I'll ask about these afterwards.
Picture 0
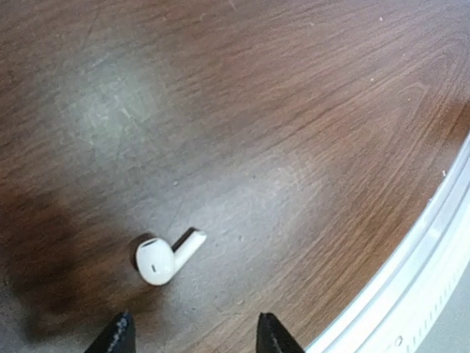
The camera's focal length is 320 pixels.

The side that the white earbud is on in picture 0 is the left.
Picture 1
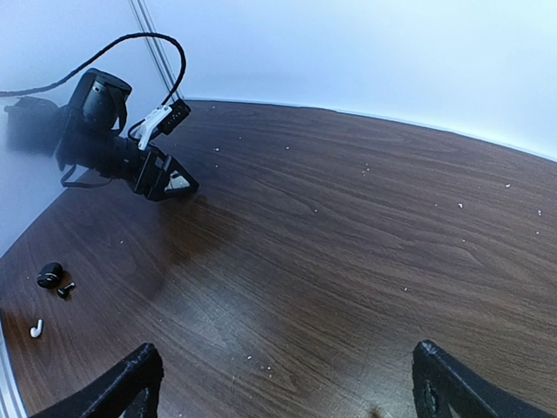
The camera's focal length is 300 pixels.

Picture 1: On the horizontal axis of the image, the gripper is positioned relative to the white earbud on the right.
